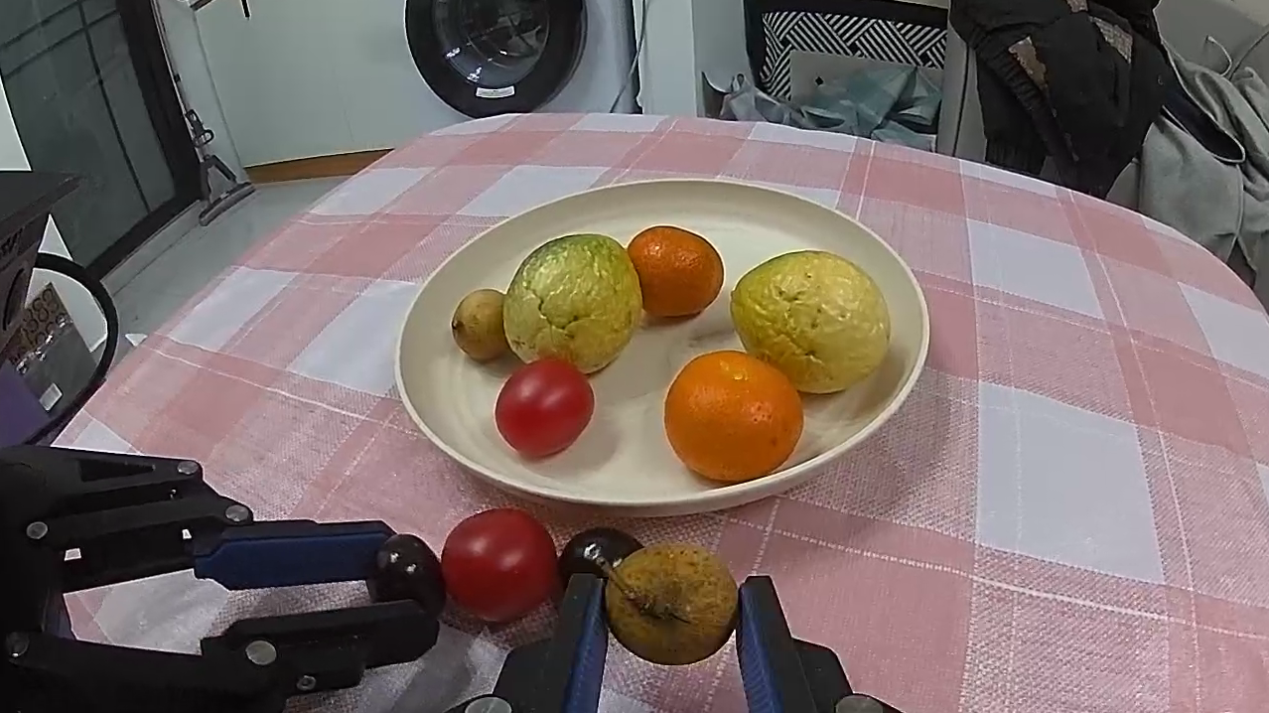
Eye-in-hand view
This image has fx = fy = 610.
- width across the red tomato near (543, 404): 0.031 m
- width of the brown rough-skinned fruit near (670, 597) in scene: 0.025 m
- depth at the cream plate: 0.190 m
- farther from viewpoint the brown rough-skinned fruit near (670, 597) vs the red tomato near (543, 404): the red tomato
